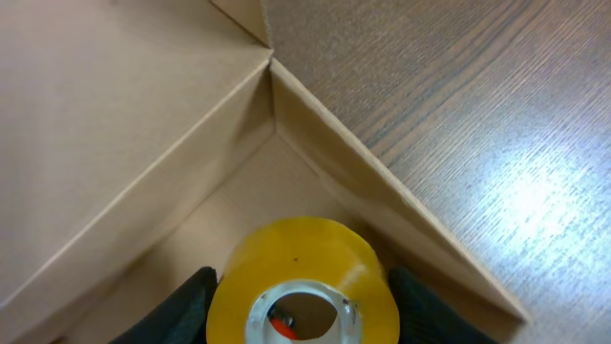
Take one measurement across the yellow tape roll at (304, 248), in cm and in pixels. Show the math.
Real size ≈ 4.0 cm
Edges: (222, 280), (385, 280)
Size in pixels = 385 - 222 = 163 px
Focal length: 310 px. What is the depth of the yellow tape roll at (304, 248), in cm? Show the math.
Distance = focal length * real size / size in pixels = 310 * 4.0 / 163 = 7.6 cm
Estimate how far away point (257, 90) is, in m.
0.13
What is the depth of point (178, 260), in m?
0.20
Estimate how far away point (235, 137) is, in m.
0.16
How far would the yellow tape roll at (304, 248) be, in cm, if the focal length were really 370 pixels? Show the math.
Distance = focal length * real size / size in pixels = 370 * 4.0 / 163 = 9.1 cm
